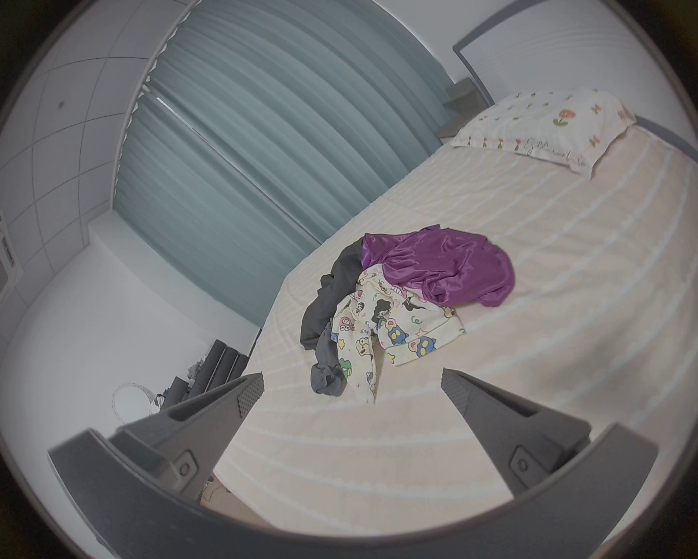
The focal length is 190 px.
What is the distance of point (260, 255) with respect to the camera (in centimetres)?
180.6

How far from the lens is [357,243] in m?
0.60

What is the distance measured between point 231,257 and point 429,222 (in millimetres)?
1977

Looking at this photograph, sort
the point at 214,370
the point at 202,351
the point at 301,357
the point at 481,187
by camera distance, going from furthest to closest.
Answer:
the point at 202,351 → the point at 214,370 → the point at 301,357 → the point at 481,187

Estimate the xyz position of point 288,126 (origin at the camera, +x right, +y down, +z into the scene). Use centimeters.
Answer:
(-43.5, -110.6, 111.1)

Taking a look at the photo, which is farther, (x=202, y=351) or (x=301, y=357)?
(x=202, y=351)

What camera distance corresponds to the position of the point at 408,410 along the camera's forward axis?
26.3cm

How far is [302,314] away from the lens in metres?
0.83

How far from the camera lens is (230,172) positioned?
4.249 ft

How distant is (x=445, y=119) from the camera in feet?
3.53

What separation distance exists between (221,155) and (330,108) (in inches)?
36.89

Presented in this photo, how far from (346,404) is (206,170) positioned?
6.404ft

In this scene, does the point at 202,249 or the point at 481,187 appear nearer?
the point at 481,187

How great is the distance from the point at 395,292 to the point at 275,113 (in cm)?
151.6

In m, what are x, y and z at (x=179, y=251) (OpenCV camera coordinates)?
(-2.032, -0.332, 1.786)

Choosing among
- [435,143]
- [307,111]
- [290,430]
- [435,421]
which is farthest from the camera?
[435,143]

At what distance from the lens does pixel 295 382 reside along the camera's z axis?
52.7cm

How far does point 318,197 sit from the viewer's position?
1443 mm

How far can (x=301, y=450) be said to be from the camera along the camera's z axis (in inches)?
13.31

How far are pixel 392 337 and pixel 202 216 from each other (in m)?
2.06

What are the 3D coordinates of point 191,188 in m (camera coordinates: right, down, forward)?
(-1.478, -0.859, 1.350)

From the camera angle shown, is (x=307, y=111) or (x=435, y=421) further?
(x=307, y=111)

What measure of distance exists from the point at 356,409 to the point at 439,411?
0.17 meters
